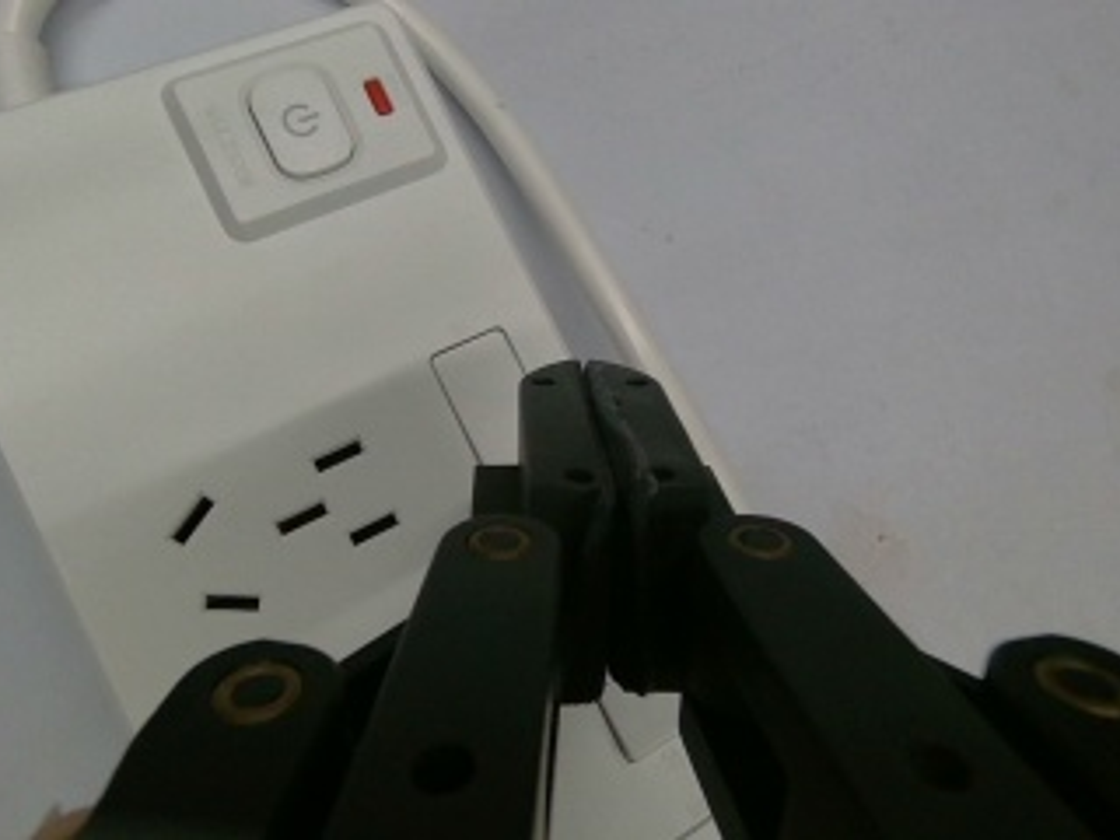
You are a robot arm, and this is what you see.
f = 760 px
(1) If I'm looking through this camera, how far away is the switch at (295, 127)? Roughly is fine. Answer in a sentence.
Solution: In this image, the depth of the switch at (295, 127) is roughly 12 cm.
